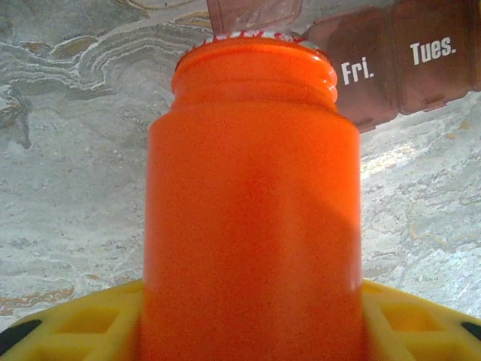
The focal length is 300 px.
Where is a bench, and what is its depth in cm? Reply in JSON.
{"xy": [68, 189], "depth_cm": 12.2}
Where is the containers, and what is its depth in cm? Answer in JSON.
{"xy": [391, 68], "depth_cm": 10.1}
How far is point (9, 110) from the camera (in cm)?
11.1
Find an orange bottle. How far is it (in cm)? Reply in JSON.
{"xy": [252, 211], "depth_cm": 5.4}
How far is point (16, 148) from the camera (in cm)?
11.5
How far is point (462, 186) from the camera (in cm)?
14.4
